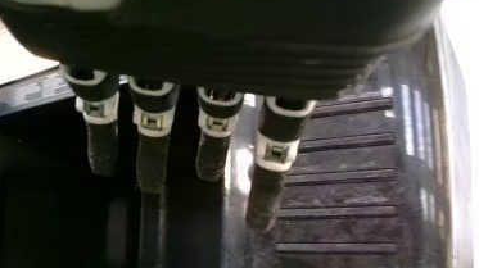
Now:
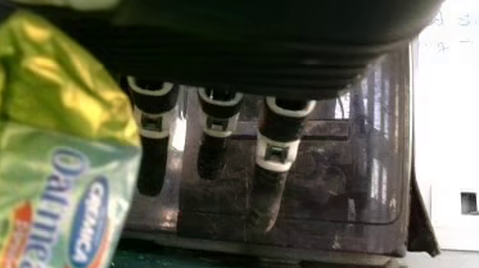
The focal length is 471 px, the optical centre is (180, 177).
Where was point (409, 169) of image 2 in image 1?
out of view
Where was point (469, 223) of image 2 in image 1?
out of view
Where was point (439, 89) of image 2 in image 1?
out of view
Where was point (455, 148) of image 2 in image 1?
out of view
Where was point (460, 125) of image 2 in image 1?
out of view
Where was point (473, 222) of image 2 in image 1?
out of view
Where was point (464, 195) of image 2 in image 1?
out of view
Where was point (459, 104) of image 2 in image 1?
out of view
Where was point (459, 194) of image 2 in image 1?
out of view
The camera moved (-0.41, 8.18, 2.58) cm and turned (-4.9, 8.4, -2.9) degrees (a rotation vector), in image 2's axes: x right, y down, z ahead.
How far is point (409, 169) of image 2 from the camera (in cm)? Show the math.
In image 1: out of view, so can't triangulate
Estimated depth: about 18.4 cm
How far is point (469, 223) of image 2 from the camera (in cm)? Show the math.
In image 1: out of view, so can't triangulate
Estimated depth: about 59.5 cm
